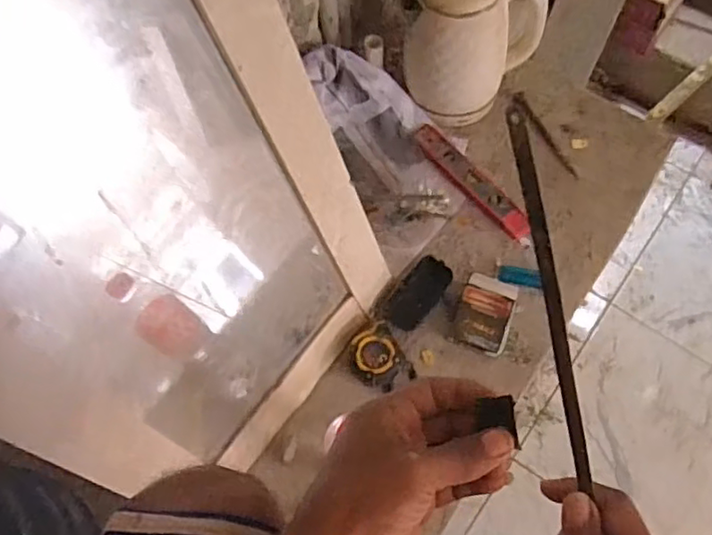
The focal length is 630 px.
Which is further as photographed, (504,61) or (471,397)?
(504,61)

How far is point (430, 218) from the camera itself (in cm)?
90.9

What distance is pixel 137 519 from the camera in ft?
1.175

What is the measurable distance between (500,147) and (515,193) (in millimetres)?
80

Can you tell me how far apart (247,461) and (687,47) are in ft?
5.927

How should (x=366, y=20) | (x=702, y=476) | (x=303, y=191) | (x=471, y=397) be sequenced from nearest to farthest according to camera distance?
(x=471, y=397), (x=303, y=191), (x=366, y=20), (x=702, y=476)

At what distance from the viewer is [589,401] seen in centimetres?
144.5

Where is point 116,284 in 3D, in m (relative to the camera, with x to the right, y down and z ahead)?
(-0.279, 0.024, 0.783)

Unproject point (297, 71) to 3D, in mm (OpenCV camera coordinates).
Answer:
(-50, -176, 604)

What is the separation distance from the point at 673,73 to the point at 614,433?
3.192ft

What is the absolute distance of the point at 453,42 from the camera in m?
0.843

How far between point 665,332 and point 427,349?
1001 mm

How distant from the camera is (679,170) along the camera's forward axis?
69.79 inches

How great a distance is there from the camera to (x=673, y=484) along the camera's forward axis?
4.480 ft

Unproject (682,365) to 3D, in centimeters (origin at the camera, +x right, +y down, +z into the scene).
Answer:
(82.1, 24.5, 150.4)

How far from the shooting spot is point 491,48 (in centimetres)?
88.4

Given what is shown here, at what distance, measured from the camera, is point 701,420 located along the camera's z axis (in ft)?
4.708

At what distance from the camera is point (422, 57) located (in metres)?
0.857

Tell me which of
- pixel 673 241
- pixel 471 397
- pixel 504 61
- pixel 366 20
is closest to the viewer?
pixel 471 397

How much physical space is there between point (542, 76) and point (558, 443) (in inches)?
32.68

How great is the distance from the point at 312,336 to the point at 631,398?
39.85 inches

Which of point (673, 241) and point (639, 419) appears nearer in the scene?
point (639, 419)

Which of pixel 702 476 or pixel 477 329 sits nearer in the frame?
pixel 477 329
